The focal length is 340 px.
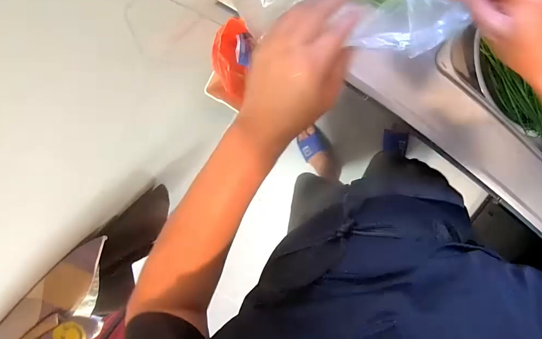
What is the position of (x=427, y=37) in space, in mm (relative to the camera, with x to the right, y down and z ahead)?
(188, -171, 364)

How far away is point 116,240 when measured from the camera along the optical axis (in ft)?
2.754

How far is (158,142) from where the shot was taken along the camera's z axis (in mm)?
779

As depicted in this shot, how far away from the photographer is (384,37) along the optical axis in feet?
1.293

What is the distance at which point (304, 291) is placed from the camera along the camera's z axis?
0.274 m

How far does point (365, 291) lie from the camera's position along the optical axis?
0.811 ft

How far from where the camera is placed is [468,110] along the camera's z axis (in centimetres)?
47.1

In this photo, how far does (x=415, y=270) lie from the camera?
24.9 centimetres

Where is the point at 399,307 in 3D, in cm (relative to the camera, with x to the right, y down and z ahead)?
(9.1, 10.3, 21.9)

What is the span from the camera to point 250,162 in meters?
0.330

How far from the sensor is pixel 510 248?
3.716 feet
